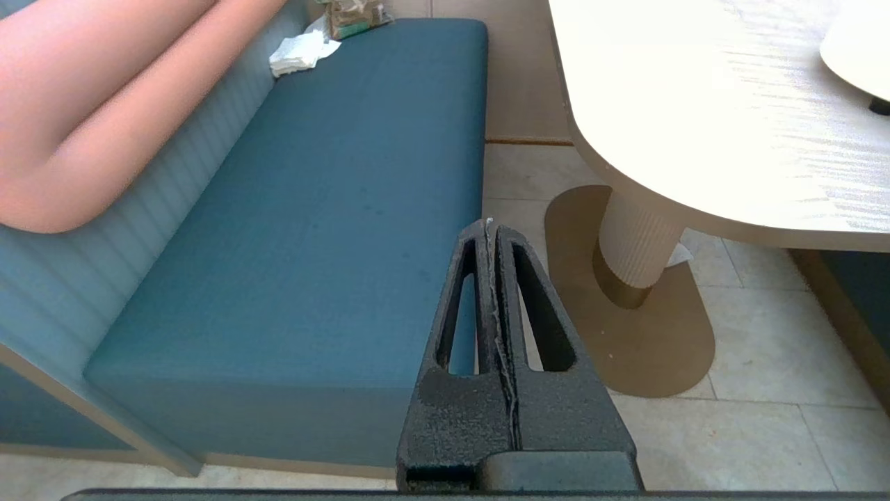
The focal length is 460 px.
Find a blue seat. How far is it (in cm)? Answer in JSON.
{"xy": [258, 353], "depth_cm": 60.9}
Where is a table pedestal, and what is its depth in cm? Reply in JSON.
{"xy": [631, 301], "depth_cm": 116.0}
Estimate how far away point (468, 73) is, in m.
1.14
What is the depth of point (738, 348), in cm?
110.7
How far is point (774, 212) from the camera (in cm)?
35.2
